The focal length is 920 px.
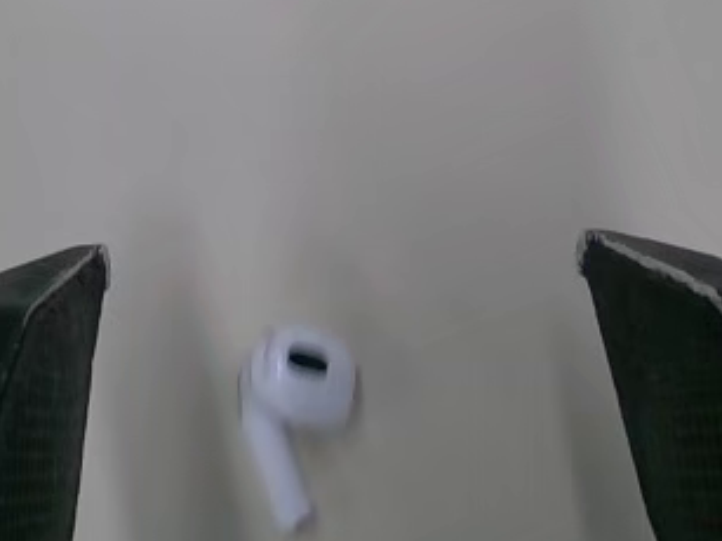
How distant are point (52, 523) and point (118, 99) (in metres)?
0.072

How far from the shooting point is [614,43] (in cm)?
14.3

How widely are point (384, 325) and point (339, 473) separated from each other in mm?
23

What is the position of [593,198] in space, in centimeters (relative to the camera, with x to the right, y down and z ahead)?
(3.5, -1.1, 14.3)

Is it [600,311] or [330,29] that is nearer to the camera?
[600,311]

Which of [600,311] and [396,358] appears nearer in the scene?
[600,311]

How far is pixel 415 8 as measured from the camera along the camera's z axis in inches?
5.44

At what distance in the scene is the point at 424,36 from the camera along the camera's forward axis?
13.9 cm

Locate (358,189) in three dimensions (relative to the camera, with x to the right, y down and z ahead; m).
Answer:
(-0.001, -0.012, 0.139)

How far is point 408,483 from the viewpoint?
141 millimetres

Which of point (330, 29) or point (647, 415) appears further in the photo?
point (330, 29)

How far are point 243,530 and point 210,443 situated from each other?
1.4 centimetres

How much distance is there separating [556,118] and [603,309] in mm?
48

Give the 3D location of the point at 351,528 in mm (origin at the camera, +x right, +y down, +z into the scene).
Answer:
(-2, 38, 141)

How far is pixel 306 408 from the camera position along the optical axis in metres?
0.138

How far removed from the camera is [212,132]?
13.5cm

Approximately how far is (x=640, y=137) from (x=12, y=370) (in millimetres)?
106

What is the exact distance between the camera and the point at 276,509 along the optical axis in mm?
140

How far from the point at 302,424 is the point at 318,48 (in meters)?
0.056

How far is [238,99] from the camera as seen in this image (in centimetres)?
13.6

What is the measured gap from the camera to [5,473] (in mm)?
66
